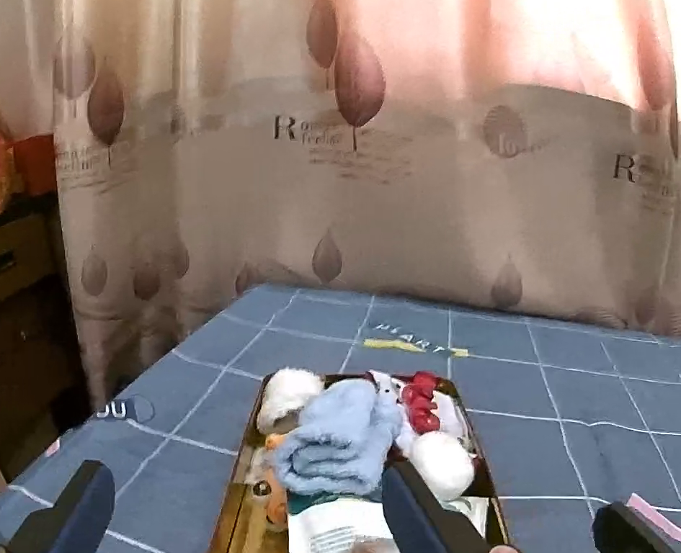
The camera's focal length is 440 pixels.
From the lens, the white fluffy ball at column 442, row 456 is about 25.1 cm away.
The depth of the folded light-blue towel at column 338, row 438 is 23.1 cm.
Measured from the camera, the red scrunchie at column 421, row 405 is 33.8 cm away.
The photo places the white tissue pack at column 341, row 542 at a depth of 19.5 cm.
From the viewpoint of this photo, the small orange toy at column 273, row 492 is 25.3 cm away.
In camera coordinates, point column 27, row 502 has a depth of 25.2 cm.
